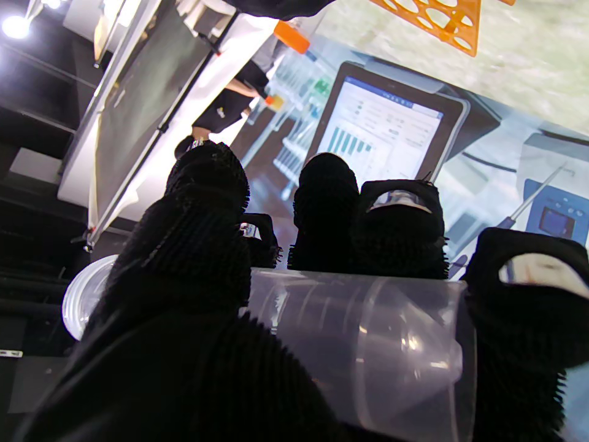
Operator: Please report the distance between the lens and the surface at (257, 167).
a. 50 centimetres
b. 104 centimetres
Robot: b
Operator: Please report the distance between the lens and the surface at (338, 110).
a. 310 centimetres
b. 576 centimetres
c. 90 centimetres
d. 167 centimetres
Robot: c
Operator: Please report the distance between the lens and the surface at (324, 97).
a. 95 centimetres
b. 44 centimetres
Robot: a
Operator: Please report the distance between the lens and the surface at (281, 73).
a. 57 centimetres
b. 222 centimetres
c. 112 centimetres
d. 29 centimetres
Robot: c
